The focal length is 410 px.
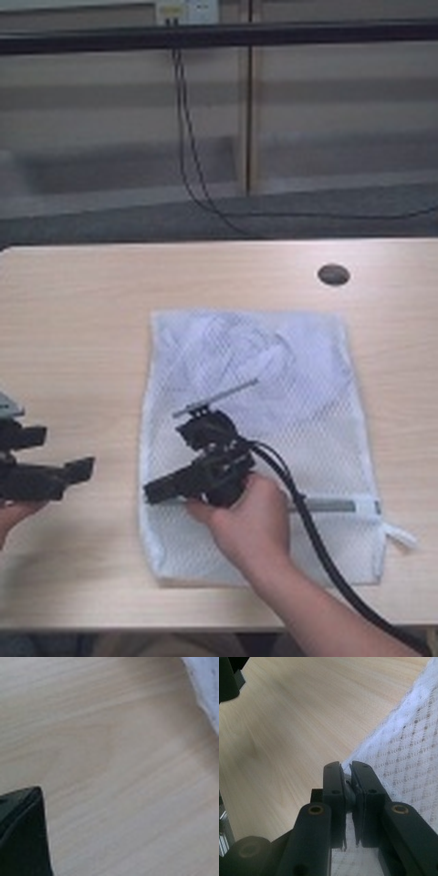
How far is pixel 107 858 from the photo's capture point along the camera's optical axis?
0.563ft

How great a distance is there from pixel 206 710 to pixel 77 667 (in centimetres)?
7.6

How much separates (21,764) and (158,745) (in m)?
0.07

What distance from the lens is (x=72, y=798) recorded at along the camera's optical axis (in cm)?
18.5

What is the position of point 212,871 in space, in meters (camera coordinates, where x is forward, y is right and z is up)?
(0.171, 0.045, -0.046)

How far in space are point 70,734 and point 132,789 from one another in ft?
0.14

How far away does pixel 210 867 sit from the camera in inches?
6.76

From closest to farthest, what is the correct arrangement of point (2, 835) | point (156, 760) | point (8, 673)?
point (2, 835) → point (156, 760) → point (8, 673)

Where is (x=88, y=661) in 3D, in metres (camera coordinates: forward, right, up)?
(0.229, -0.010, 0.057)

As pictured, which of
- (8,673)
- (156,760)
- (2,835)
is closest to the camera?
(2,835)

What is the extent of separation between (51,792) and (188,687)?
0.10 metres

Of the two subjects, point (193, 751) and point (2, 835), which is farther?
point (193, 751)

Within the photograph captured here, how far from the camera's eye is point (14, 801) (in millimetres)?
91

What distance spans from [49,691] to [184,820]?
3.76 inches

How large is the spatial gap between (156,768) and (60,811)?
50 millimetres

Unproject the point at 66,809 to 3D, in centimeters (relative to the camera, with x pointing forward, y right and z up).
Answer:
(18.2, -1.8, -1.9)

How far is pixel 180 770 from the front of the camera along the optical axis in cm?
19.7

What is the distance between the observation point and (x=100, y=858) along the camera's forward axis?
0.17 metres

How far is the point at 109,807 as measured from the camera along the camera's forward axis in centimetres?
18.4

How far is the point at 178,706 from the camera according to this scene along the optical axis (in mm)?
219

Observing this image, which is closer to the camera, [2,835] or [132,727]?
[2,835]

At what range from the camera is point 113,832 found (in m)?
0.18
